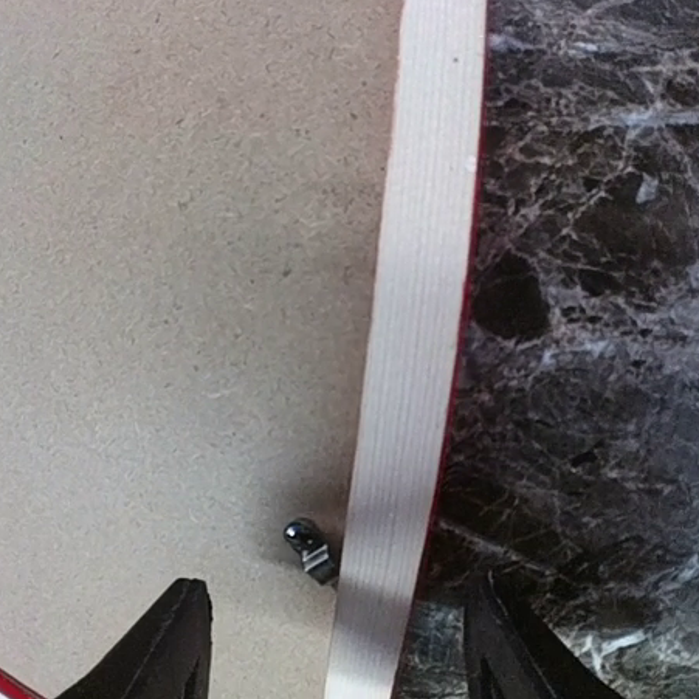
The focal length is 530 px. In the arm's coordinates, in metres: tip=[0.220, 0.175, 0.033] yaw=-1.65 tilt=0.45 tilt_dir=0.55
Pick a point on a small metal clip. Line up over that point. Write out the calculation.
Small metal clip: pixel (304, 535)
Going straight down, the gripper lands at: (360, 562)
Offset right in the image ≈ -0.014 m
Offset up in the image ≈ 0.004 m
Image right, in the arm's axes = (cos(yaw), sin(yaw)) = (cos(-1.65), sin(-1.65)) = (-0.079, -0.997)
Image up, in the arm's axes = (-sin(yaw), cos(yaw)) = (0.997, -0.079)
Move = offset right × image right + offset up × image up = -0.014 × (-0.079, -0.997) + 0.004 × (0.997, -0.079) = (0.005, 0.014) m
New position = tip + move = (0.220, 0.175) + (0.005, 0.014) = (0.225, 0.189) m
Length of the move = √(0.005² + 0.014²) = 0.015 m
Lined up before the move (within 0.02 m)? 0.015 < 0.02, so yes
